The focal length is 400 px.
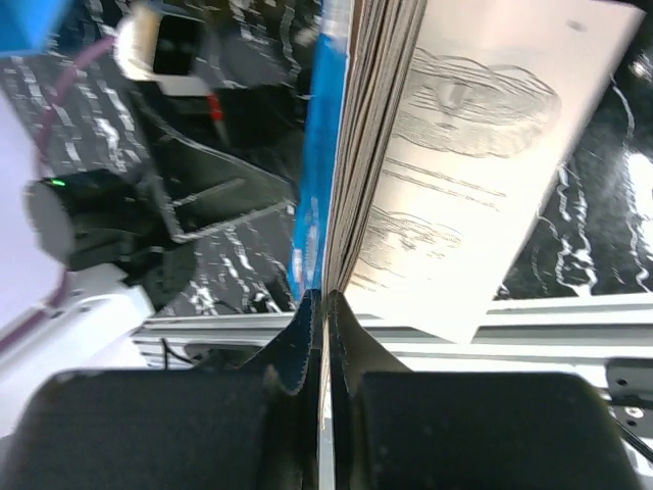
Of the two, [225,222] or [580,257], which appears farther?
[580,257]

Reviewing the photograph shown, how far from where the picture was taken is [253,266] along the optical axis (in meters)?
0.488

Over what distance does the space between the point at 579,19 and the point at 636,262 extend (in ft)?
0.514

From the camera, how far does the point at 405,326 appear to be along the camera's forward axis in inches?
15.71

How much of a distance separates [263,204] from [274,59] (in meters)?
0.171

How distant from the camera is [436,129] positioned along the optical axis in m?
0.288

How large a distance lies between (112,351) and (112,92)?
541 millimetres

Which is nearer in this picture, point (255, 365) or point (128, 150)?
point (255, 365)

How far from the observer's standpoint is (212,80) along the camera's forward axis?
0.386 metres

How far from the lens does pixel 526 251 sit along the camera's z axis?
298 millimetres

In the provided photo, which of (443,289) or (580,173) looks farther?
(443,289)

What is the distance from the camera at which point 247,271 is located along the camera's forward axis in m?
0.499

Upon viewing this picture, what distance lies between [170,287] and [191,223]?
0.149 m

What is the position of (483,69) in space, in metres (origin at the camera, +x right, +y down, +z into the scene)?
(0.098, -0.115, 0.255)

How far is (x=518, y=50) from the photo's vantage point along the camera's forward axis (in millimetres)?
241

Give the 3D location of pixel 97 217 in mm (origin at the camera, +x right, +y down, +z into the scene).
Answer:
(-165, -22, 281)

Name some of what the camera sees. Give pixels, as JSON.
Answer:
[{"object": "blue cover", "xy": [318, 153]}]

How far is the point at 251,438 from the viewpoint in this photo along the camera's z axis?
32 millimetres
